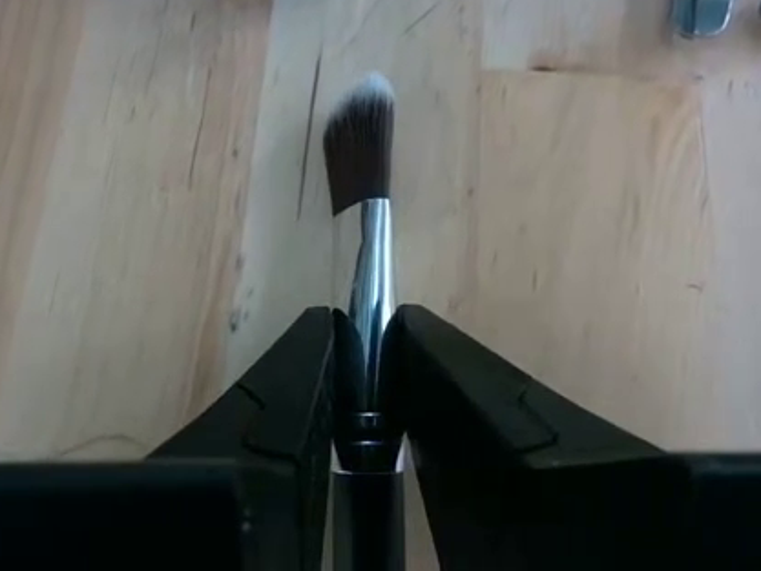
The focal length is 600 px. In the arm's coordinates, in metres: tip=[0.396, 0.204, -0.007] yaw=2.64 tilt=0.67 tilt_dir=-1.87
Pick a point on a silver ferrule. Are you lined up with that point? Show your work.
Silver ferrule: pixel (375, 270)
Spot straight below the gripper: (374, 345)
Gap right in the picture ≈ 0.001 m
Gap up in the picture ≈ 0.011 m
Picture right, in the arm's axes = (cos(yaw), sin(yaw)) = (cos(2.64), sin(2.64)) = (-0.877, 0.481)
Picture up, in the arm's axes = (-sin(yaw), cos(yaw)) = (-0.481, -0.877)
Move = gap right × picture right + gap up × picture up = 0.001 × (-0.877, 0.481) + 0.011 × (-0.481, -0.877) = (-0.006, -0.009) m
Goal = tip + move = (0.396, 0.204) + (-0.006, -0.009) = (0.390, 0.195) m
Distance to move = √((-0.006)² + (-0.009)²) = 0.011 m
Lined up (within 0.02 m)? 0.011 < 0.02, so yes
